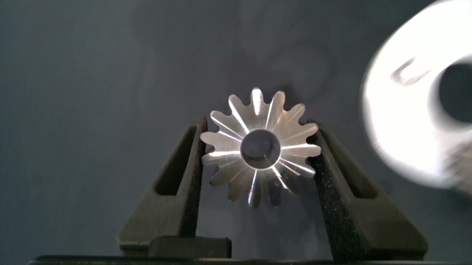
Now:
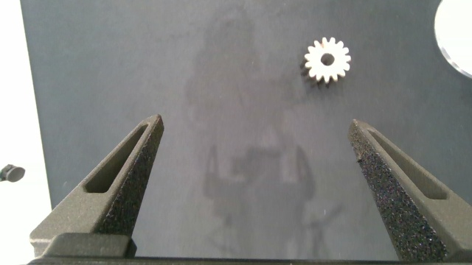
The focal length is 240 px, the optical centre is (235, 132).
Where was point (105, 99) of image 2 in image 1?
out of view
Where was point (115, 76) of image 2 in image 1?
out of view
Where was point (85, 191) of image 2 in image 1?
on the gripper
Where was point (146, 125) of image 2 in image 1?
on the gripper
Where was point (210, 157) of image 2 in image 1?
out of view
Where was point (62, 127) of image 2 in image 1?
out of view
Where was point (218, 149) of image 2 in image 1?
out of view
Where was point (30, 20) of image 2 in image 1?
out of view
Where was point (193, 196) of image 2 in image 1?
out of view
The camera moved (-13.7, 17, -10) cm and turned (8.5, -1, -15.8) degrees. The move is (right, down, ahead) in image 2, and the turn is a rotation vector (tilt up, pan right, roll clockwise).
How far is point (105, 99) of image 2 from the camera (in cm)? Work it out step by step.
Match in image 1: out of view, so can't triangulate
Estimated depth ≈ 31.9 cm
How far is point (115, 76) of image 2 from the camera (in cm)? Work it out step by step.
Match in image 1: out of view, so can't triangulate
Estimated depth ≈ 32.0 cm
